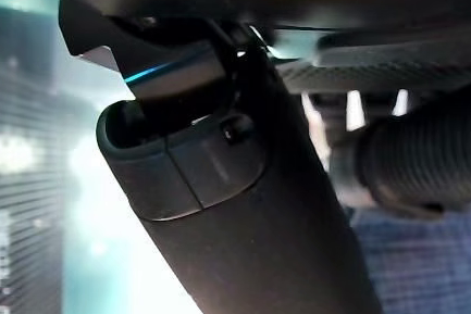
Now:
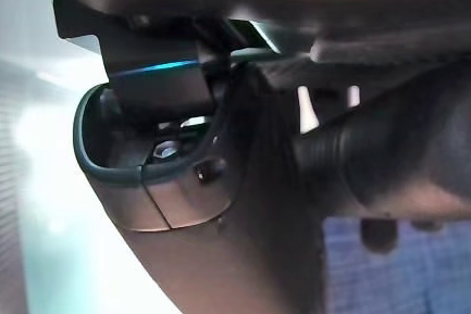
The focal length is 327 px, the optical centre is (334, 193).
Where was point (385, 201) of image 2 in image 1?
moved
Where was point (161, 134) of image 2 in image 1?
on the gripper
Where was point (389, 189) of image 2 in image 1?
moved
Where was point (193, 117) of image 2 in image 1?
moved
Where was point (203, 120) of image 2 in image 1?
moved
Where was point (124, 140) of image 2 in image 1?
on the gripper
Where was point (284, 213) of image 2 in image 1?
on the gripper
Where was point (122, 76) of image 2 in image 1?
on the gripper
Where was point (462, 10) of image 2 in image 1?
on the gripper
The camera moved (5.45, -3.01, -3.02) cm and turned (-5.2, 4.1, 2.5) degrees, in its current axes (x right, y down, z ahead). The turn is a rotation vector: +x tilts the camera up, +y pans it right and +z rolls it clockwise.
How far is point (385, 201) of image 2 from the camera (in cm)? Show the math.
Same point in image 1: it moved, so can't triangulate
Depth by eye ≈ 7.0 cm
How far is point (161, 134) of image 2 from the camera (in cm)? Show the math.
Same point in image 1: it moves with the camera, so can't triangulate
Depth by eye ≈ 6.1 cm
